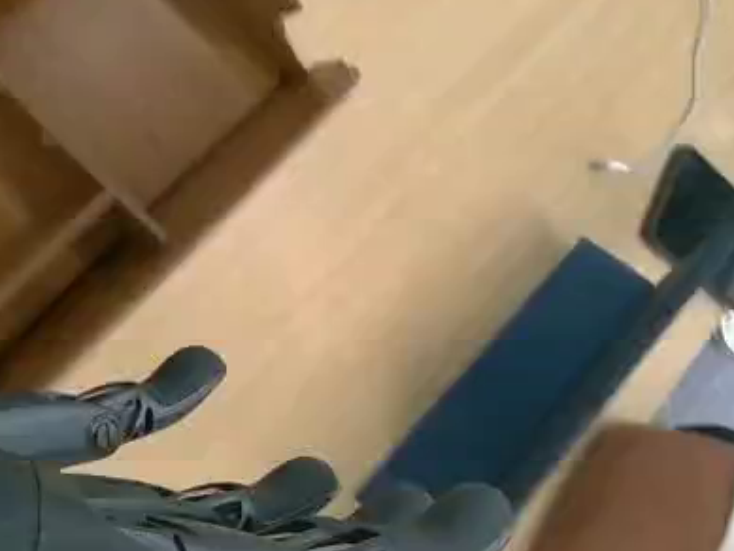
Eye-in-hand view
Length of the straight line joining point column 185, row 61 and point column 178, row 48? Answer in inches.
It's about 0.3 in.
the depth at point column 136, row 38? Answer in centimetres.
36.5 cm.
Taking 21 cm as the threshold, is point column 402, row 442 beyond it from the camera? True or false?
true
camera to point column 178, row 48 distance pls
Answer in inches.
About 14.7 in from the camera.
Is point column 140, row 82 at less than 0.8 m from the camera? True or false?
true
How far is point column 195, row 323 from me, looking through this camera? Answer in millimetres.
I'd estimate 416 mm.
